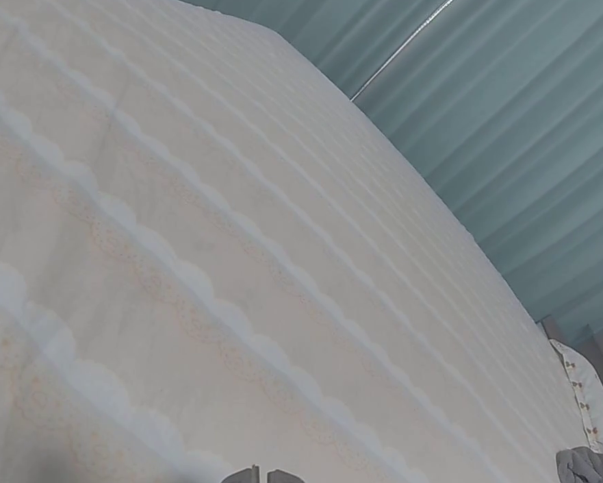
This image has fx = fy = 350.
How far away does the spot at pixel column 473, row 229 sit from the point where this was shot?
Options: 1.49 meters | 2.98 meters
1.49 meters

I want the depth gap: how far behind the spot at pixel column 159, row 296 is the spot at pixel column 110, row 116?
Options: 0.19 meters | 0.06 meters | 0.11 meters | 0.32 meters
0.06 meters

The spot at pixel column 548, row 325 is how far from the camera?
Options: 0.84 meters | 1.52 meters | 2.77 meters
1.52 meters

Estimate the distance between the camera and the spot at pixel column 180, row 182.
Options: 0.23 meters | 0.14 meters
0.23 meters

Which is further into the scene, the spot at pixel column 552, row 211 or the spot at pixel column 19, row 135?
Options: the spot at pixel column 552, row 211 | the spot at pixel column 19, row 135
the spot at pixel column 552, row 211

